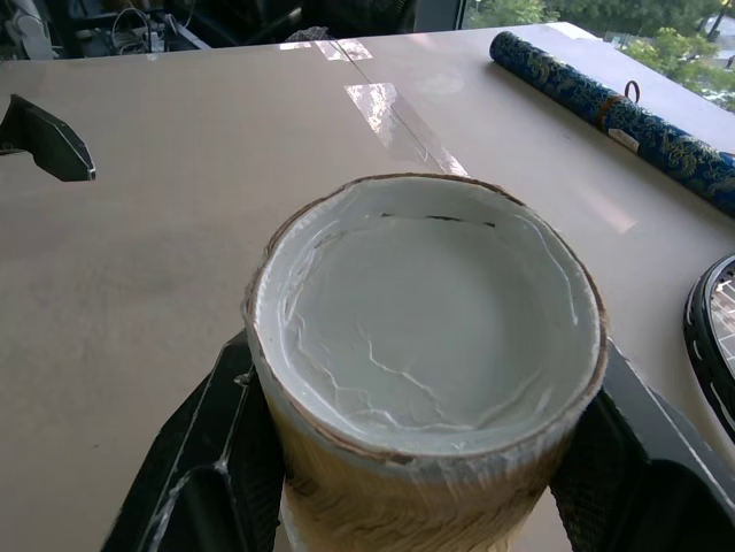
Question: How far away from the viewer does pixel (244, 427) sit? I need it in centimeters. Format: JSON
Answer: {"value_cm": 6.2}

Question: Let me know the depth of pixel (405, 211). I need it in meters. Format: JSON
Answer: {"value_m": 0.077}

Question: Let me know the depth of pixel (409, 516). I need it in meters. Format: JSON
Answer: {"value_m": 0.060}

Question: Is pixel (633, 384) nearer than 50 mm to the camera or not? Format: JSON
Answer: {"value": false}

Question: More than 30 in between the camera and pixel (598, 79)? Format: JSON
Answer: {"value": false}

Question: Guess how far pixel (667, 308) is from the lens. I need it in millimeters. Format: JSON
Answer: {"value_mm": 300}

